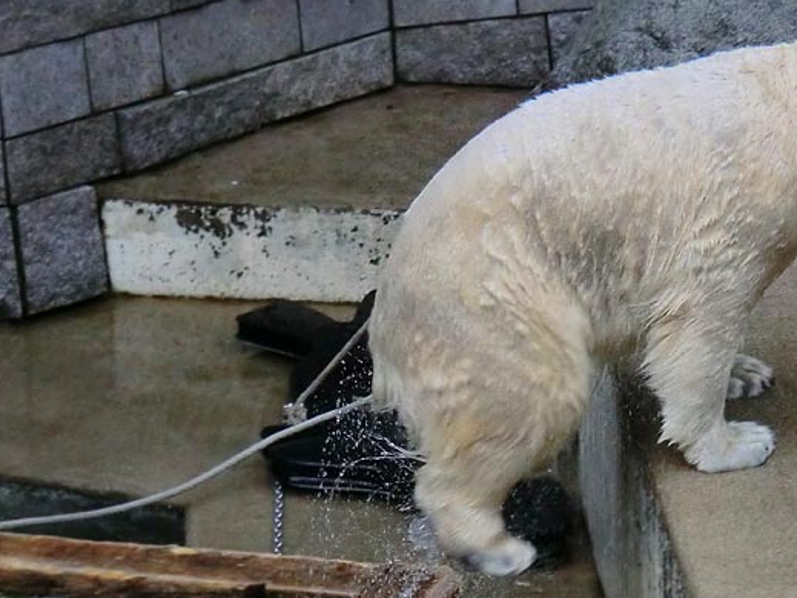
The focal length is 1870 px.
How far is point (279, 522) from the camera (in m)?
5.02
